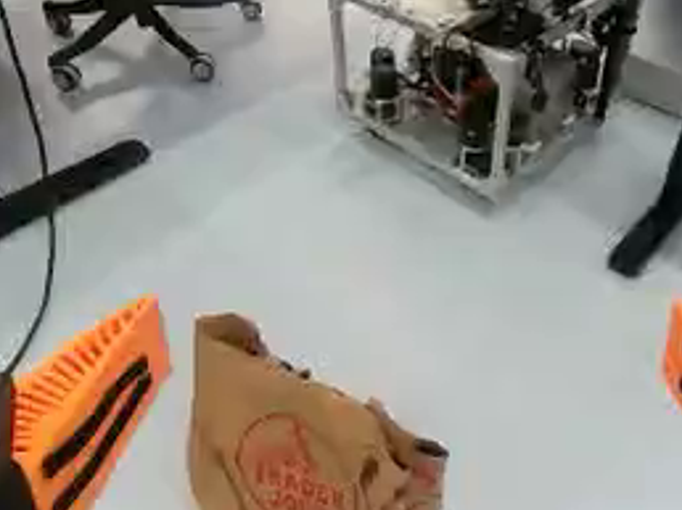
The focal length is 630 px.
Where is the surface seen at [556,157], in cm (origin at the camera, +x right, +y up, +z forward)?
(53.8, 24.5, 151.4)

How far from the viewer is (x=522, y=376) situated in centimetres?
112.4

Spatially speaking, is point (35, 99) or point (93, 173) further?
point (35, 99)

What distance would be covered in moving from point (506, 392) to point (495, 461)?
12.6cm

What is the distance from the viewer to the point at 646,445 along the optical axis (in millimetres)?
1017

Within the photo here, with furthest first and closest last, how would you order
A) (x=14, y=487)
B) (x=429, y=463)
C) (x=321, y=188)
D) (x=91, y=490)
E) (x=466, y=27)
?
(x=321, y=188)
(x=466, y=27)
(x=429, y=463)
(x=91, y=490)
(x=14, y=487)

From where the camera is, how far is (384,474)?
74.4 cm

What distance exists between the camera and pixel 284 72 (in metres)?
1.875

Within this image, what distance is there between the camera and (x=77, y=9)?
6.623 ft

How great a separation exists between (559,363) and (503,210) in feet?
1.340

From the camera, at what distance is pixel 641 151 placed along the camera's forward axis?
150.4 cm

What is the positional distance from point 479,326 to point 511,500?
0.322 m

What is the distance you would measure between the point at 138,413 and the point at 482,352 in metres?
1.041

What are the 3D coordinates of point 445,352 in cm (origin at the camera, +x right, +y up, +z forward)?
(19.3, -17.6, 116.8)

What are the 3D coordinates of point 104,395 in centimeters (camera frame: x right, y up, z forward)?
(-5.4, -3.2, 15.8)

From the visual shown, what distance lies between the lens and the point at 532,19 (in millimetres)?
1201

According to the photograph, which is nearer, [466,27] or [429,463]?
[429,463]

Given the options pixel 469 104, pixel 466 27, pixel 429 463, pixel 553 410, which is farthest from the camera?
pixel 469 104

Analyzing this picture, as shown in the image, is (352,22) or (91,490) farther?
(352,22)

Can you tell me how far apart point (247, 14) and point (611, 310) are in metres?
1.544

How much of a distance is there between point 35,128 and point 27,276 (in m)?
0.521

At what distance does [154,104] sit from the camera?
1.800 m

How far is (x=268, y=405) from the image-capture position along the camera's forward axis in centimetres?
83.9
